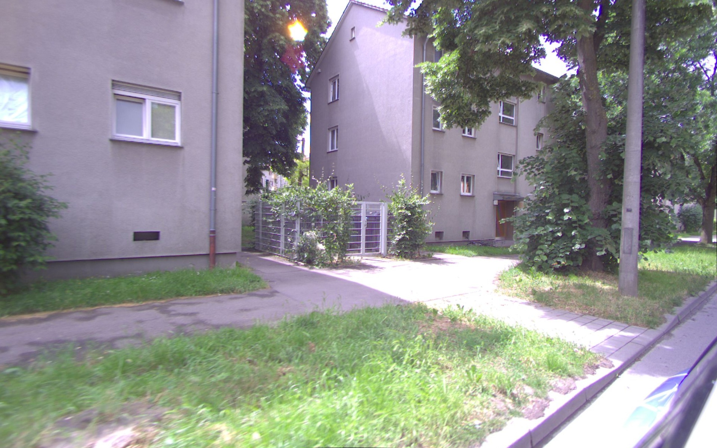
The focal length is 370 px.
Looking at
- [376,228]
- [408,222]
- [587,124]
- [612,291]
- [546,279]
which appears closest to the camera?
[612,291]

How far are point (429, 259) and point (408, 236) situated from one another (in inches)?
38.4

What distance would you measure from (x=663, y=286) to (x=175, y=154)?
9621 millimetres

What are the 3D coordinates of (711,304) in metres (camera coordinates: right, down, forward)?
(6.53, 1.48, 6.76)

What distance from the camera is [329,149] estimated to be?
21.7m

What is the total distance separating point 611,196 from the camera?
29.4 feet

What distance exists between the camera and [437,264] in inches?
398

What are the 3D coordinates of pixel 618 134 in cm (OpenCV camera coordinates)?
(554, -171, 775)

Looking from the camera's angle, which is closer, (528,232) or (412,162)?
(528,232)

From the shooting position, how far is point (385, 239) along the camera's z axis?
11930 mm

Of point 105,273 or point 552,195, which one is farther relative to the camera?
point 552,195

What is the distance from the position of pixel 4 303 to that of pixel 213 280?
8.54 feet

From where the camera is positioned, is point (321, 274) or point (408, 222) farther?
point (408, 222)

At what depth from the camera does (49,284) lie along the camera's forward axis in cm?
570

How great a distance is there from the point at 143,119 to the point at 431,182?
11917 millimetres

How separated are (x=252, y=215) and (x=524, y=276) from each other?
9164 millimetres

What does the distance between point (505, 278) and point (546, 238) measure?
1.81 meters

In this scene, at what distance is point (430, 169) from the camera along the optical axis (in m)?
16.3

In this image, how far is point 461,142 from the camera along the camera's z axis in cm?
1747

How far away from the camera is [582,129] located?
29.1ft

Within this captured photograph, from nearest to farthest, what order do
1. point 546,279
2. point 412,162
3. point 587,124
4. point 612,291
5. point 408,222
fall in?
point 612,291, point 546,279, point 587,124, point 408,222, point 412,162

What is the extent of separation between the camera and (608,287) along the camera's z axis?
22.4ft

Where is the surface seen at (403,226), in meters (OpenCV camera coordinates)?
(1.56, 0.20, 11.62)
